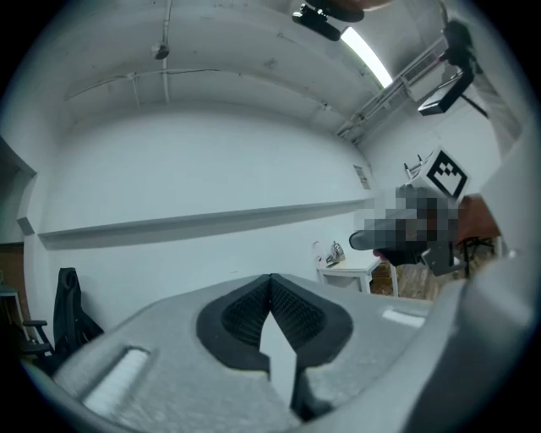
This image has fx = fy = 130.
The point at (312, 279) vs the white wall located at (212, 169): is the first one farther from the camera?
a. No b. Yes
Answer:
b
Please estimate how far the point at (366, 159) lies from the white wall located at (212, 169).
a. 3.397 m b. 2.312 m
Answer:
a
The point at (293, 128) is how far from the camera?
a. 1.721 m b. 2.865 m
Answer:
a
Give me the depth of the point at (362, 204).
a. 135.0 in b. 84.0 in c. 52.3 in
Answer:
b
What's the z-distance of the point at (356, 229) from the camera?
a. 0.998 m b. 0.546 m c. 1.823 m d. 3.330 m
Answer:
c
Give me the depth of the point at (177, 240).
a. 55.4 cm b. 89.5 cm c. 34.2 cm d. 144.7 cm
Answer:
b
